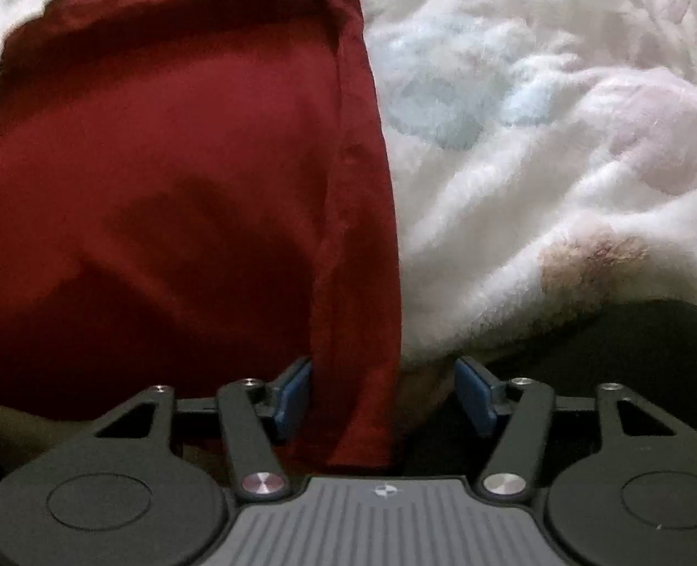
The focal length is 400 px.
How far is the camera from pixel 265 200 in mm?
184

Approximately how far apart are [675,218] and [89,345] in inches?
12.20

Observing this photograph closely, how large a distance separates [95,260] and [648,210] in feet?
0.94

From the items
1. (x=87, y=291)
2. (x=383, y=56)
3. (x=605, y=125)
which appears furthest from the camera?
(x=383, y=56)

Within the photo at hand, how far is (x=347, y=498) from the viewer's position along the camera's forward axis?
0.06 metres

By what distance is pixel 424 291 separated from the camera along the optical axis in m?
0.17

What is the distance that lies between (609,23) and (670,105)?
0.484 feet

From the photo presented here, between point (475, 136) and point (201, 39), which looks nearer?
point (475, 136)

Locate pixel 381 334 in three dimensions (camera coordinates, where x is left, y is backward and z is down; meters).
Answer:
(-0.012, -0.152, 0.019)

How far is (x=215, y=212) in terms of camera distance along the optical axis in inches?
7.21

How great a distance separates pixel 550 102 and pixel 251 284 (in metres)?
0.21

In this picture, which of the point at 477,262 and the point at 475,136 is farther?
the point at 475,136

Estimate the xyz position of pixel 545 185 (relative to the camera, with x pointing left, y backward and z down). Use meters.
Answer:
(-0.103, -0.192, -0.051)

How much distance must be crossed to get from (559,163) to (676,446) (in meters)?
0.18

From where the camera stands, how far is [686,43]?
0.27 m

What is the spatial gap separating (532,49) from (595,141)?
0.356 feet

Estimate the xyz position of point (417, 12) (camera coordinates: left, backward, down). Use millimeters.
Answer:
(-50, -267, -212)

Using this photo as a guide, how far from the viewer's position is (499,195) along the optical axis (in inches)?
7.38

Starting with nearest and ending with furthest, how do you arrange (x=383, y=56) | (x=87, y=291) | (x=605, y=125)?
1. (x=87, y=291)
2. (x=605, y=125)
3. (x=383, y=56)

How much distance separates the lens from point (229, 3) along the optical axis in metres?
0.26

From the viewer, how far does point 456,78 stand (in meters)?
0.23

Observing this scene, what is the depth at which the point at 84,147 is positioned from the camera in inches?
8.33
